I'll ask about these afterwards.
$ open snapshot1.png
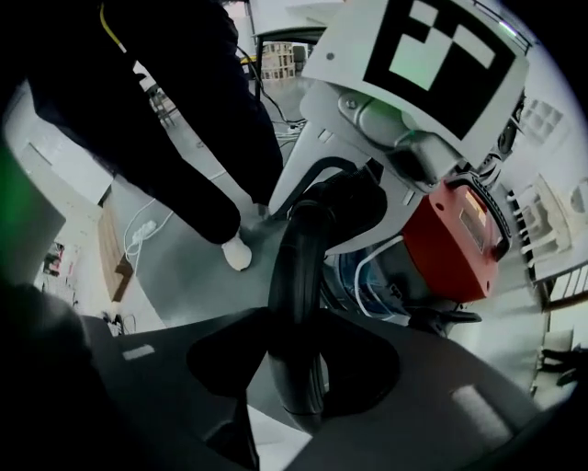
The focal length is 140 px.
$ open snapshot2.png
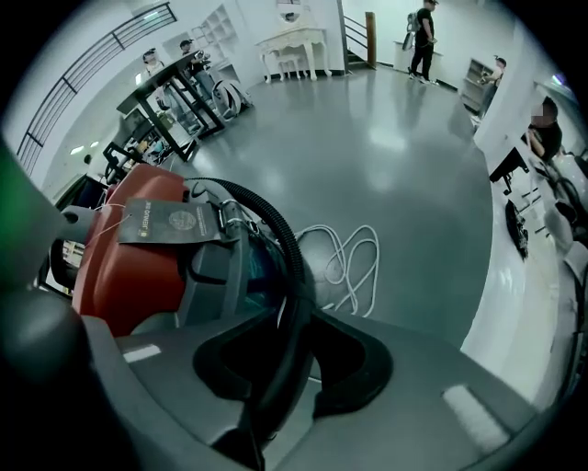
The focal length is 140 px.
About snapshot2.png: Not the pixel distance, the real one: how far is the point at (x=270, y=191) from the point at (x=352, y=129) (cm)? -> 63.0 cm.
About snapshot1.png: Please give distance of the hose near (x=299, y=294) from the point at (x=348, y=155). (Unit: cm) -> 9.2 cm.
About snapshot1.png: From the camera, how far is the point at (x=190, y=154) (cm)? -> 89.2 cm.
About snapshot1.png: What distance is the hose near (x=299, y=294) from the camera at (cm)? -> 7.3 cm.
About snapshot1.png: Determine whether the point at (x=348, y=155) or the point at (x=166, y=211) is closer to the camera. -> The point at (x=348, y=155).
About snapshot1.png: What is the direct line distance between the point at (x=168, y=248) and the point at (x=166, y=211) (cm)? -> 24.0 cm.
